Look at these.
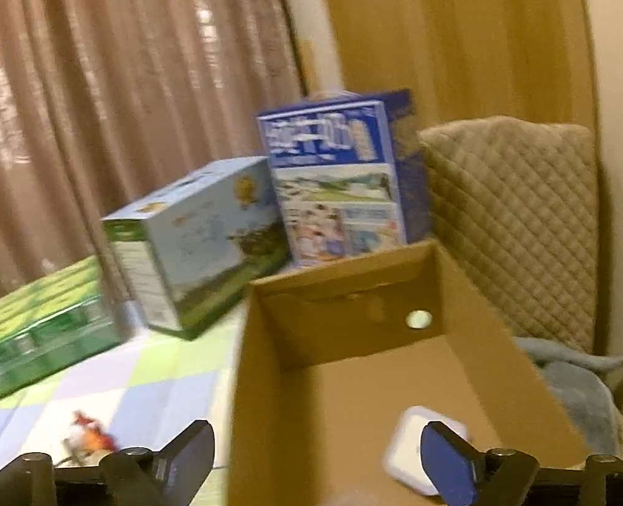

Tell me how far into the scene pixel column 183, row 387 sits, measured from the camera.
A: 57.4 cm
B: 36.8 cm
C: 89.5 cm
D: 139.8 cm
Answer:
A
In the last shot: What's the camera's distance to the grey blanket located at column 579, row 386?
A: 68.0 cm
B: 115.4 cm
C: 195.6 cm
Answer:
A
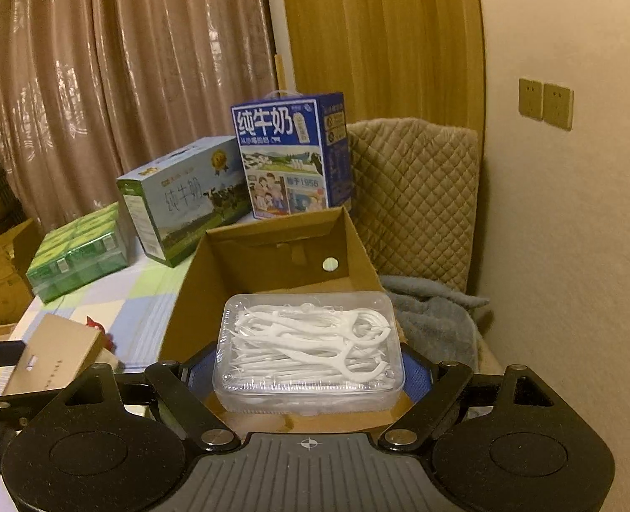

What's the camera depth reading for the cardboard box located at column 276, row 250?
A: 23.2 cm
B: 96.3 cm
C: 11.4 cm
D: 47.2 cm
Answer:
D
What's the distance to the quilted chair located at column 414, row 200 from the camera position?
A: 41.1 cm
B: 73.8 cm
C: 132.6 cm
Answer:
B
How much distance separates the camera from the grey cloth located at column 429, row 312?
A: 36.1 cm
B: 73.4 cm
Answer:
B
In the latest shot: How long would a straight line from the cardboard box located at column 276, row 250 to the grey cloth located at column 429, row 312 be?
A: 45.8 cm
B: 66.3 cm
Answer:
A
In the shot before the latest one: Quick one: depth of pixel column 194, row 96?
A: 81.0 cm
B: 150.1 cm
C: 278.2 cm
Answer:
B
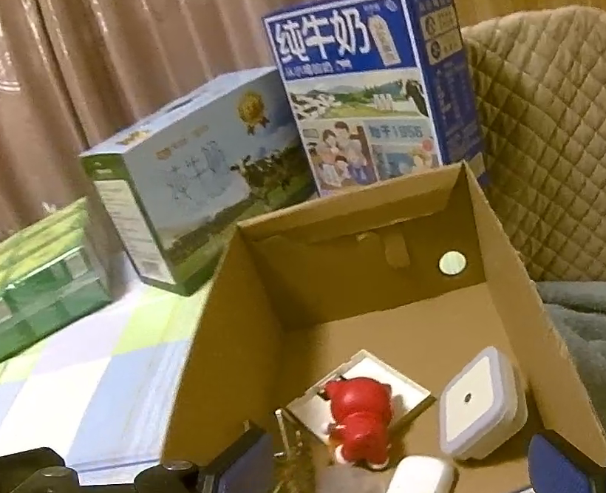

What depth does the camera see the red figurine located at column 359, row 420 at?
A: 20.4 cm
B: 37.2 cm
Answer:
B
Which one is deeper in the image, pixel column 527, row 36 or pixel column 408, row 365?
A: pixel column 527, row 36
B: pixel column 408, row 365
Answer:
A
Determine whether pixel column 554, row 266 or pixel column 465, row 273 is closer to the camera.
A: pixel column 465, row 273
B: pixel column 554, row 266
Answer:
A
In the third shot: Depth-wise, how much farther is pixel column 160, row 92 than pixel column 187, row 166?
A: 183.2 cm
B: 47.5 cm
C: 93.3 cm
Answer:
C
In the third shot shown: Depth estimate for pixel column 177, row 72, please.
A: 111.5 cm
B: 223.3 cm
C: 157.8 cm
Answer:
C
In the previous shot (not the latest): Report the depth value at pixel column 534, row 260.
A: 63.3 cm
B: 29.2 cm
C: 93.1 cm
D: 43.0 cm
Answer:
A
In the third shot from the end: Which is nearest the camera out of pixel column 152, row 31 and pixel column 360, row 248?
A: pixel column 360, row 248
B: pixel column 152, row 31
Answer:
A
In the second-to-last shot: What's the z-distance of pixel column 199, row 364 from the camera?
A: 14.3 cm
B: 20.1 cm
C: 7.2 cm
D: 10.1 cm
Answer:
D
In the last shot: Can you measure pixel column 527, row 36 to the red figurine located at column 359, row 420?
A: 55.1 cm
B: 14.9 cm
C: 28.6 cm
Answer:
A
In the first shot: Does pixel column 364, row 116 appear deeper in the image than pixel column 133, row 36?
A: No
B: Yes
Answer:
A
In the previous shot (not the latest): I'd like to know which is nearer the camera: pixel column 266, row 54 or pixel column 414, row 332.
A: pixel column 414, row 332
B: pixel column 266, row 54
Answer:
A
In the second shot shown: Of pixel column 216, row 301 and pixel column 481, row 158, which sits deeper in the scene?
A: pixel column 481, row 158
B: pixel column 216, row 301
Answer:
A
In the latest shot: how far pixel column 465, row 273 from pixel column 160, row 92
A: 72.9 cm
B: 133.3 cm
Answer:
B
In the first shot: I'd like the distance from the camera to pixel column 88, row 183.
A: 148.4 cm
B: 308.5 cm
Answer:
A
